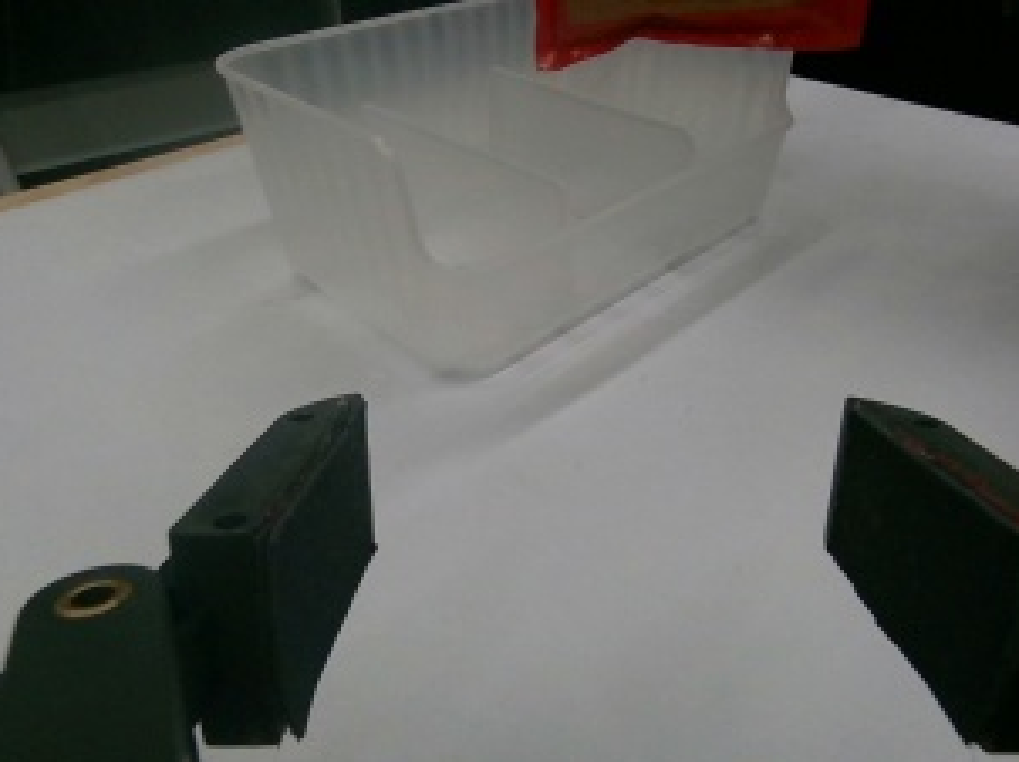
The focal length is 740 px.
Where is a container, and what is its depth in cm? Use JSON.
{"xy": [490, 190], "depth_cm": 28.9}
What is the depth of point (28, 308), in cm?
31.2
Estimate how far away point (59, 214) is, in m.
0.378
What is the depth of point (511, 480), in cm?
23.8
